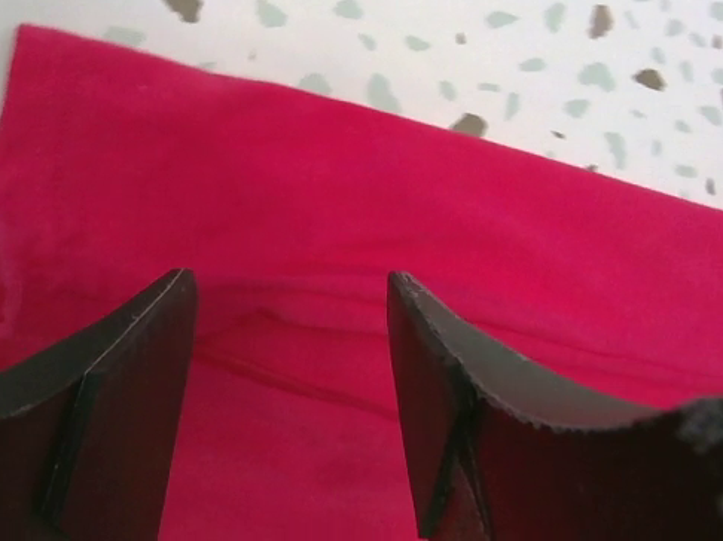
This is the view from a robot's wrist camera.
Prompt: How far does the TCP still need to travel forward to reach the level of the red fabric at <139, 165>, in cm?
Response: 6.1

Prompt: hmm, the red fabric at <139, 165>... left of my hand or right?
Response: left

